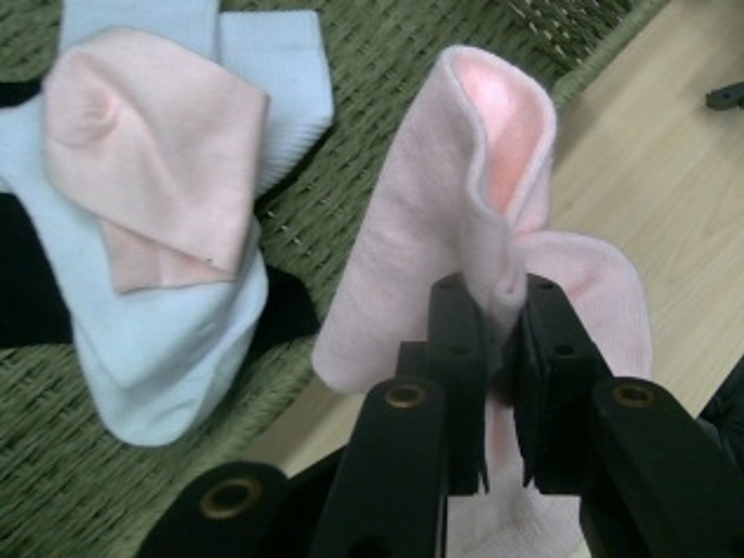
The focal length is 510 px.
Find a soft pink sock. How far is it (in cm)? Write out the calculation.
Position in the image: (154, 147)
Opposite edges: (129, 287), (163, 37)
Size in the image = √((163 − 129)² + (287 − 37)²) = 252 px
True size ≈ 10.4 cm
Depth = focal length × true size / size in the image = 510 × 10.4 / 252 = 21.0 cm
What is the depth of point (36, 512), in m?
0.223
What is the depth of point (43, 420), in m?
0.227
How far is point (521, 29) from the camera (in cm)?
30.3
